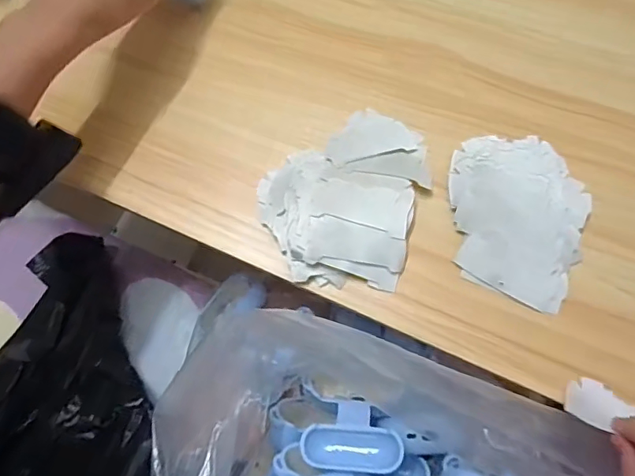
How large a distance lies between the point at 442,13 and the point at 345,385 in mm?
331

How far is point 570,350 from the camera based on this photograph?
0.351m

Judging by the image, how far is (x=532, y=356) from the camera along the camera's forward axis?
13.88 inches

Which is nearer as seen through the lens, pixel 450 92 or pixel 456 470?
pixel 456 470

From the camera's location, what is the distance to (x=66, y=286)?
483mm

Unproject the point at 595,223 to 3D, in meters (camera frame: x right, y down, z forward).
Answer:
(0.216, -0.013, 0.388)

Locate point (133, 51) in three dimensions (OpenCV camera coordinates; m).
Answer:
(-0.165, -0.168, 0.430)

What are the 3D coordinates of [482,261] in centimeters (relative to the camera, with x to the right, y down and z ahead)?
(11.8, 1.5, 36.0)

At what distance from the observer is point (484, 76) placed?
42.0 centimetres

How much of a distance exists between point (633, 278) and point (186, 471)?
0.321 metres

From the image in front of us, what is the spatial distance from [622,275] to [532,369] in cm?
9.8

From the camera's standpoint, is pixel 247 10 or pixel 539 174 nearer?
pixel 539 174

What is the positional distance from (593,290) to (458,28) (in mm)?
245

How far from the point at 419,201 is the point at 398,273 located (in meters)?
0.059

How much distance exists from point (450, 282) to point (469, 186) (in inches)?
2.79

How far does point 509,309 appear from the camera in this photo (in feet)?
1.187

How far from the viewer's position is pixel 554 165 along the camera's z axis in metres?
0.366

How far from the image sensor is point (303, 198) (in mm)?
363

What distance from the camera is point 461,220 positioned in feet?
1.206

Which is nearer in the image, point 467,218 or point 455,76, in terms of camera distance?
point 467,218

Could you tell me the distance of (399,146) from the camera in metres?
0.389
